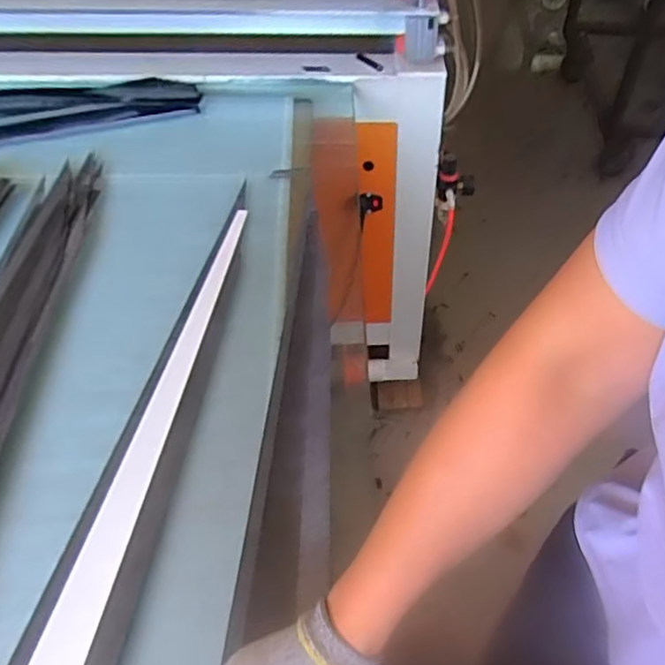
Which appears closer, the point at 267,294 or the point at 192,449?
the point at 192,449

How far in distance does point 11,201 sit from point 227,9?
0.457 m

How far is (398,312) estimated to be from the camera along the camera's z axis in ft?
4.932

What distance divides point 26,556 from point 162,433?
156mm

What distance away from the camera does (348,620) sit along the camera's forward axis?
0.342 m

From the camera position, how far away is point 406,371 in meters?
1.595

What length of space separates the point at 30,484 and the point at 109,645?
0.595 ft

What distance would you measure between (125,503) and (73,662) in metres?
0.137

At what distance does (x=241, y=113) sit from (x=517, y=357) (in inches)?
33.76

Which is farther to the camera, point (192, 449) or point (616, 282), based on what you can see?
point (192, 449)

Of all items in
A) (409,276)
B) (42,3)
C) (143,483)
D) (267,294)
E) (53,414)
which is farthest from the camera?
(409,276)

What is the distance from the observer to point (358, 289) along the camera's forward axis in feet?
4.660

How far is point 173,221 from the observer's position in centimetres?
87.2

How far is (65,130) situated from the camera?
1029 mm

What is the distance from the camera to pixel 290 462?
0.571 m

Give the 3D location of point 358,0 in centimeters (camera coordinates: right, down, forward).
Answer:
(5.2, -49.7, 103.2)

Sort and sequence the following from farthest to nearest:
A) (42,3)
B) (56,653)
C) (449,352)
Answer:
(449,352), (42,3), (56,653)

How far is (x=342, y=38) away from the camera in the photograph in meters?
1.120

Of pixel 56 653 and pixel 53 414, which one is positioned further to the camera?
pixel 53 414

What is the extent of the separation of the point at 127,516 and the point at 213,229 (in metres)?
0.429

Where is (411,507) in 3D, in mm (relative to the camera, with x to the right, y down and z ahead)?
(49, 109, 349)

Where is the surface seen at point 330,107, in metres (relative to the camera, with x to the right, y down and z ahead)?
(0.007, -0.374, 1.131)

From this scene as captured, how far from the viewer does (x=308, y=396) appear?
0.629 m
